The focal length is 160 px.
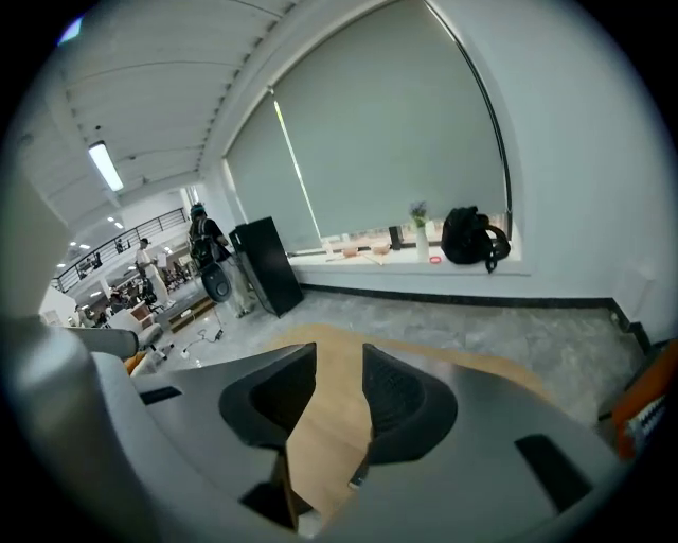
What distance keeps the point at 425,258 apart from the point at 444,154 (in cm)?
72.5

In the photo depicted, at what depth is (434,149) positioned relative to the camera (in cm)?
81.9

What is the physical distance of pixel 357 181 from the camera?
4.086 ft

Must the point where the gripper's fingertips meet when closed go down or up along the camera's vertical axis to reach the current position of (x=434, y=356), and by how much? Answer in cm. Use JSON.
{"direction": "down", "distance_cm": 19.5}

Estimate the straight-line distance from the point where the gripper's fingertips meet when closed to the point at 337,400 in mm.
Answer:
384

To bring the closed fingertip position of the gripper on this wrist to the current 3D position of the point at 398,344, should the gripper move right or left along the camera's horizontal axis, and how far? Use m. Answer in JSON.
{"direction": "right", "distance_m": 0.194}

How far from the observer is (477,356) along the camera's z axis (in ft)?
1.044

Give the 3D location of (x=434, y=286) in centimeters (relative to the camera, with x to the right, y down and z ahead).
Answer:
(70.6, 13.9, 108.1)

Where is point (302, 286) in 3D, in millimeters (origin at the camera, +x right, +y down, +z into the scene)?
(-514, 259, 2166)

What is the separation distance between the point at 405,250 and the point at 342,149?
1016 millimetres

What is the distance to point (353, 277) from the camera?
1.515 metres

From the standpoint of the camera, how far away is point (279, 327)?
1.495m

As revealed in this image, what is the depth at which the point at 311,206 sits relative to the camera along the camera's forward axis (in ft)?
5.405

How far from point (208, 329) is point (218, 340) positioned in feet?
1.863

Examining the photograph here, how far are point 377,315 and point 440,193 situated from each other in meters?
1.033

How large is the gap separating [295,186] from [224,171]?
75.08 inches

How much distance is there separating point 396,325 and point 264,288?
126.3 cm

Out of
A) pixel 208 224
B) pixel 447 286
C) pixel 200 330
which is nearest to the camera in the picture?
pixel 447 286

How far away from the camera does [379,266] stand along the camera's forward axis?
127.7 centimetres

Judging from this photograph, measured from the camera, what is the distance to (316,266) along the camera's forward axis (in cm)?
175.4

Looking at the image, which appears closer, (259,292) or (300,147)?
(300,147)

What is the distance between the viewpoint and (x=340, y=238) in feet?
5.837

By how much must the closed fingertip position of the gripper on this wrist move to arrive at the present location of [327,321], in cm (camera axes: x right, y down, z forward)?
(-9.8, 42.4, 126.9)

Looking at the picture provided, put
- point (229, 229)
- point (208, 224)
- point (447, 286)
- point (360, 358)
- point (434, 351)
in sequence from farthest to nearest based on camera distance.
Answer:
point (229, 229) > point (208, 224) > point (447, 286) > point (360, 358) > point (434, 351)

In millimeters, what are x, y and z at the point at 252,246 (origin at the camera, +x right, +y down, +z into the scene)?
(-826, -205, 1403)

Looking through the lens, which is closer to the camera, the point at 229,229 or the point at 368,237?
the point at 368,237

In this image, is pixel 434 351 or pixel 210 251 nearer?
pixel 434 351
